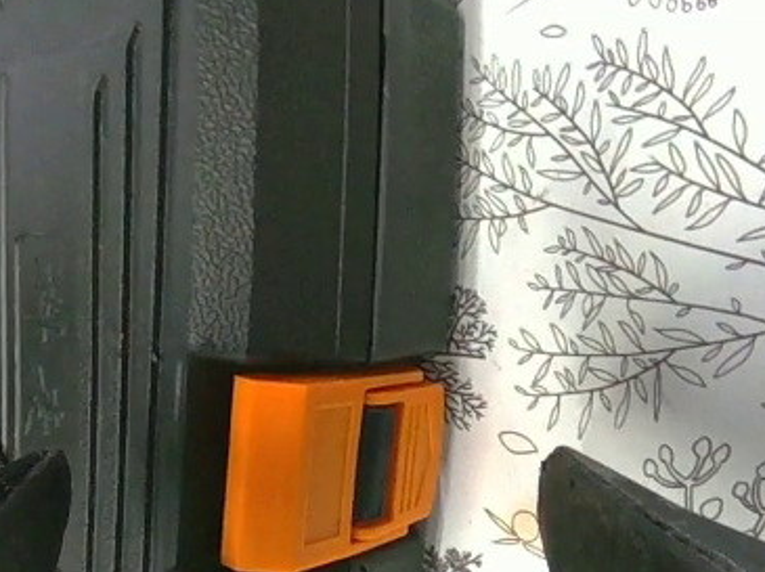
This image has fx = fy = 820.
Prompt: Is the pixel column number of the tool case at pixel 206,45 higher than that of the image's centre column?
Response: no

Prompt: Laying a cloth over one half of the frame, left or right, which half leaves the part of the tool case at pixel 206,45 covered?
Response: left

